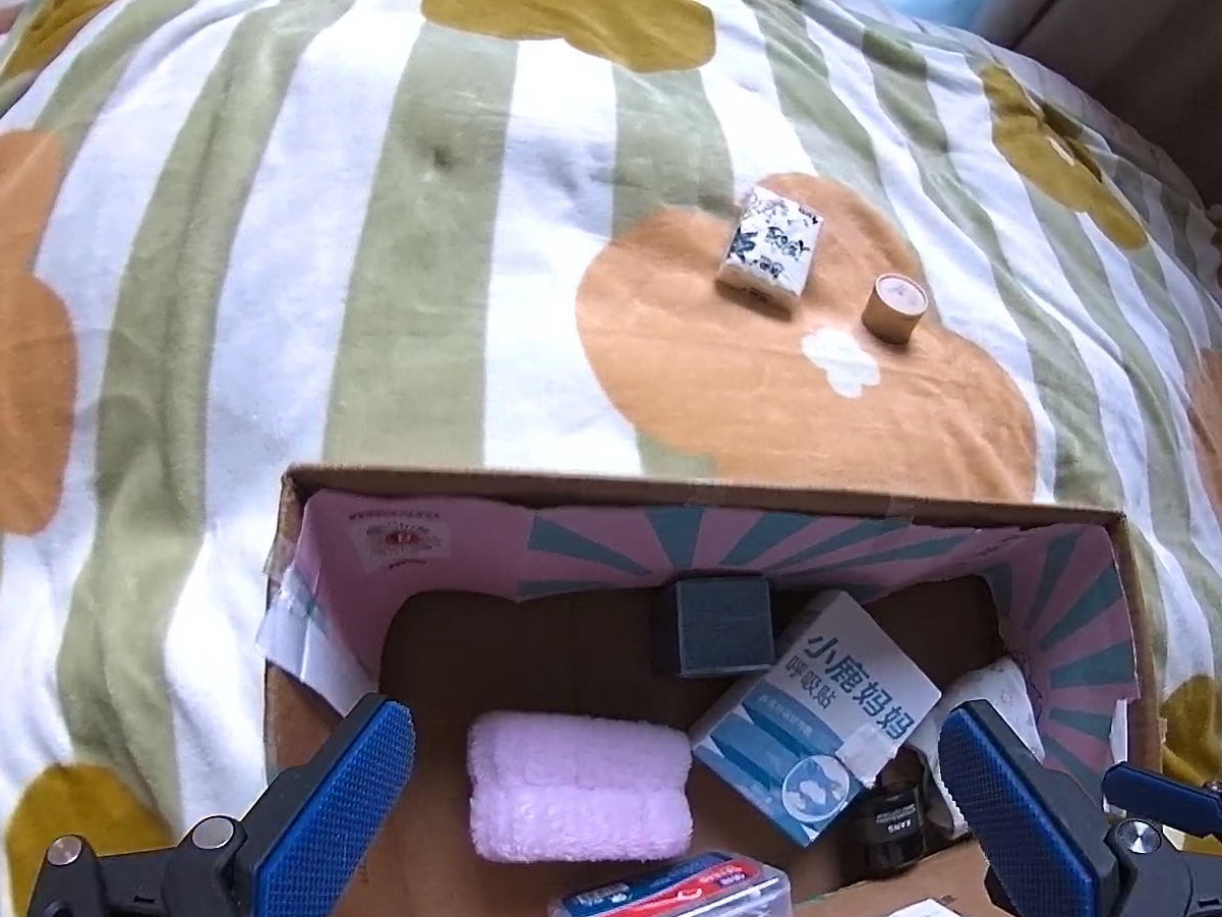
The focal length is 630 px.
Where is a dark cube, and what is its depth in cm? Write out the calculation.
Location: (724, 627)
Edge pixels: (710, 576), (715, 676)
Size in the image = sqrt((715 - 710)^2 + (676 - 576)^2) = 100 px
Real size: about 3.6 cm
Distance from the camera = focal length * real size / size in the image = 630 * 3.6 / 100 = 22.7 cm
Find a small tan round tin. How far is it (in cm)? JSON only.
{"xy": [894, 309], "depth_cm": 32.7}
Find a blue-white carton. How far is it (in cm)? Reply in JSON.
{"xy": [816, 717], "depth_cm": 22.8}
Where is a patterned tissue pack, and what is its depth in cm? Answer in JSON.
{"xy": [772, 250], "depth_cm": 31.9}
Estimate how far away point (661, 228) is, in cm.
32.6
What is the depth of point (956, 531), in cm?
20.6
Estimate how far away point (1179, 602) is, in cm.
33.3
